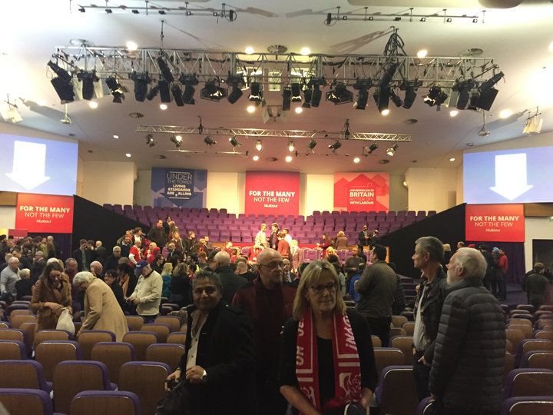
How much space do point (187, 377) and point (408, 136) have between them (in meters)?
12.7

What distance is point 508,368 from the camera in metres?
3.32

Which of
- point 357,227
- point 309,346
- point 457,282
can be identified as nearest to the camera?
point 309,346

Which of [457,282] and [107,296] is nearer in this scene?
[457,282]

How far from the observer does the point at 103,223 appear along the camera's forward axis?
14.5 m

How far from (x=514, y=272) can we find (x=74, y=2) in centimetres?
1390

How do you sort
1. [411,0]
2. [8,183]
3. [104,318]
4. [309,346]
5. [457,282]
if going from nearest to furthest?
[309,346] < [457,282] < [104,318] < [411,0] < [8,183]

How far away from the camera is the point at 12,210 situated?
46.1ft

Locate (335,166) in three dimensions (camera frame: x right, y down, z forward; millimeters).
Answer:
(2393, -1673, 17734)

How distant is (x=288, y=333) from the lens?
1.80 m

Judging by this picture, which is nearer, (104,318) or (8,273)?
(104,318)

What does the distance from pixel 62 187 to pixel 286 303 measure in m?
13.3

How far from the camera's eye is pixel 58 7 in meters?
6.76

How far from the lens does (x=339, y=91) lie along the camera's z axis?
8242mm

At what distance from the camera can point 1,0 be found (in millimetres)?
6535

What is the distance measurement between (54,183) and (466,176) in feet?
43.6

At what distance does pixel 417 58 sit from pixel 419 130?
4.73m

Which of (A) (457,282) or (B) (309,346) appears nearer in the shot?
(B) (309,346)

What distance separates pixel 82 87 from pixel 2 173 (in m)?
6.65

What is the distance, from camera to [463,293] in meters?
2.07

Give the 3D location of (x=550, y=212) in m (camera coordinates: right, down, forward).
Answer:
(8.33, 0.15, 13.25)

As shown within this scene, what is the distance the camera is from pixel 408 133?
43.4ft

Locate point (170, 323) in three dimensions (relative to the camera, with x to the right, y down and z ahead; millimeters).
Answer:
(-1259, 1387, 5191)
